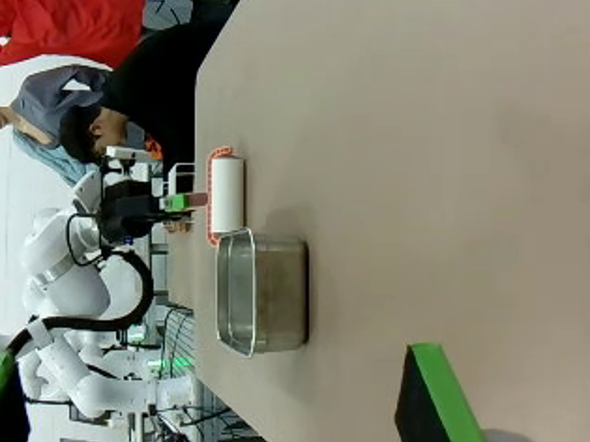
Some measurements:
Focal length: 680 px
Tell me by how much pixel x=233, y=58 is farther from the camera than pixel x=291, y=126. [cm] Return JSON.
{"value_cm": 26.1}
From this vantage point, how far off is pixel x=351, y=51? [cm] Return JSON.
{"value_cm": 55.5}
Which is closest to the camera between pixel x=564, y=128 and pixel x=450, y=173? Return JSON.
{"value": "pixel x=564, y=128"}
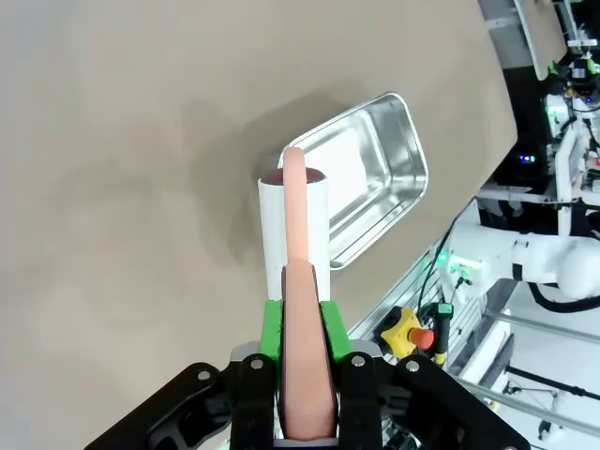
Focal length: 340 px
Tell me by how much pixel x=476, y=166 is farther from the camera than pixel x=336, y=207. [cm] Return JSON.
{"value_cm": 18.1}
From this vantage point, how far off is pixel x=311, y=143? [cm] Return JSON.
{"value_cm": 34.6}
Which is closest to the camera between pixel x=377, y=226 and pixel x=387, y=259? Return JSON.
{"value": "pixel x=377, y=226"}
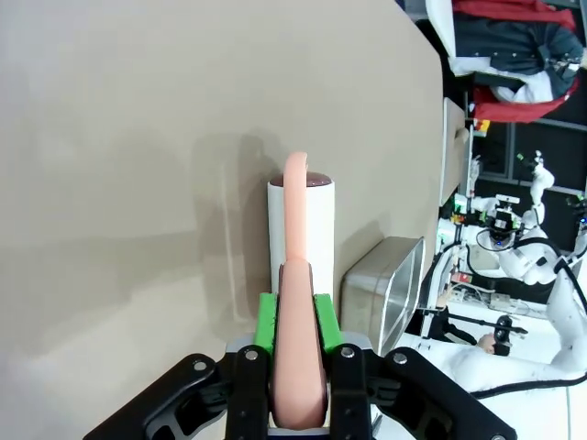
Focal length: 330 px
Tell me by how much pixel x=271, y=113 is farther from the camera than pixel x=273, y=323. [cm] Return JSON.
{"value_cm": 8.2}
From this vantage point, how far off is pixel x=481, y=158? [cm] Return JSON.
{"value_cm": 389.7}
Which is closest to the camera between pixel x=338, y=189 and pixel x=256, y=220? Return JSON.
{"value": "pixel x=256, y=220"}
